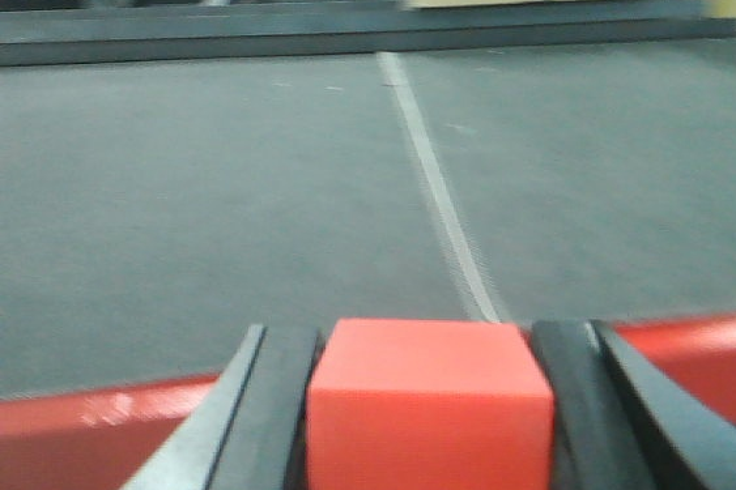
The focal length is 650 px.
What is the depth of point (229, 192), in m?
0.762
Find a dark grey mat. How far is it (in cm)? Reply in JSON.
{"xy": [237, 187], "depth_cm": 77.2}
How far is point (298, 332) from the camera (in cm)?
10.5
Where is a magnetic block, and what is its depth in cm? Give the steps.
Pixel: (430, 422)
Edge pixels: (307, 422), (553, 422)
Apparent span = 553 - 307 = 246 px
Real span ≈ 3.3 cm
Distance from the camera = focal length * real span / apparent span = 650 * 3.3 / 246 = 8.7 cm
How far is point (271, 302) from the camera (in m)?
0.573
